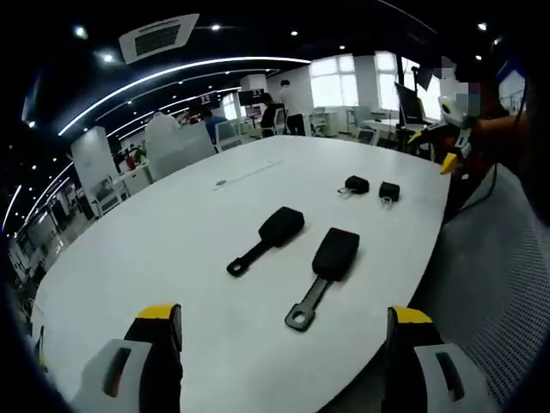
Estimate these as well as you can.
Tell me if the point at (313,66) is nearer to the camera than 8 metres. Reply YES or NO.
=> YES
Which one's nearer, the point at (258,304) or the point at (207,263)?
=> point at (258,304)
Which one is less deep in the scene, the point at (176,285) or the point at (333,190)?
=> point at (176,285)
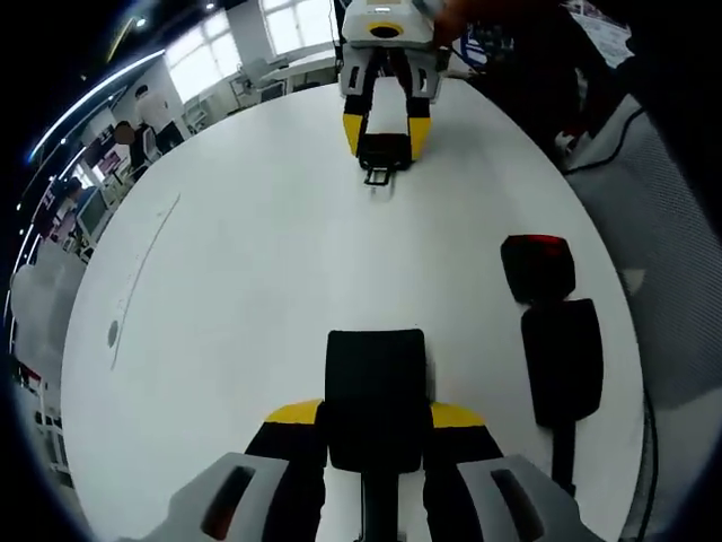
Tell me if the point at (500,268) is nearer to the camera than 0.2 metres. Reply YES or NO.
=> YES
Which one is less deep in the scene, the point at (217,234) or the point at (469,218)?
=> point at (469,218)
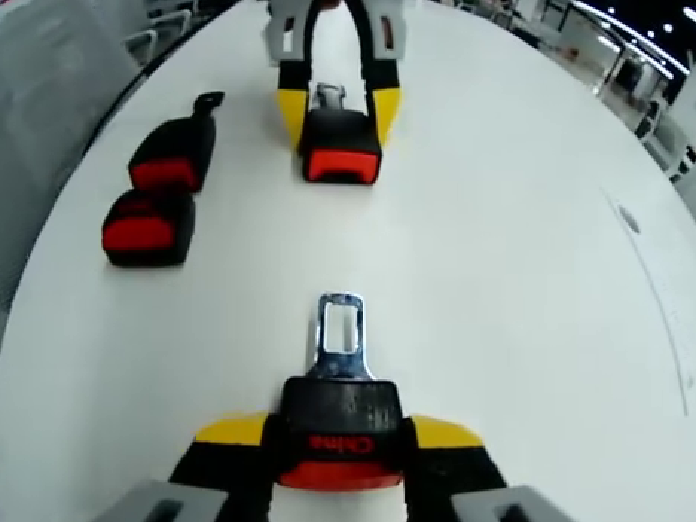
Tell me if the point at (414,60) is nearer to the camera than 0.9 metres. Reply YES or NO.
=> YES
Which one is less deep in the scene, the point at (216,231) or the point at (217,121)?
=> point at (216,231)
